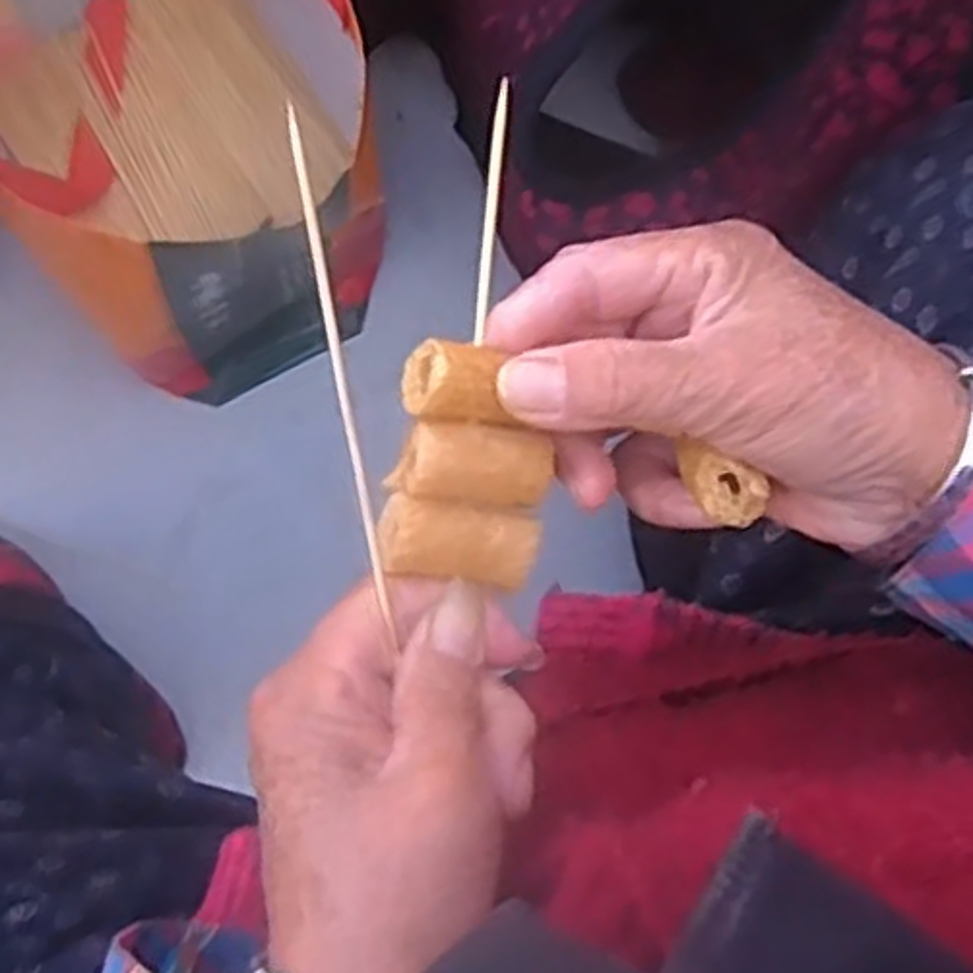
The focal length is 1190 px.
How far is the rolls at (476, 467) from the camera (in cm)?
30.6
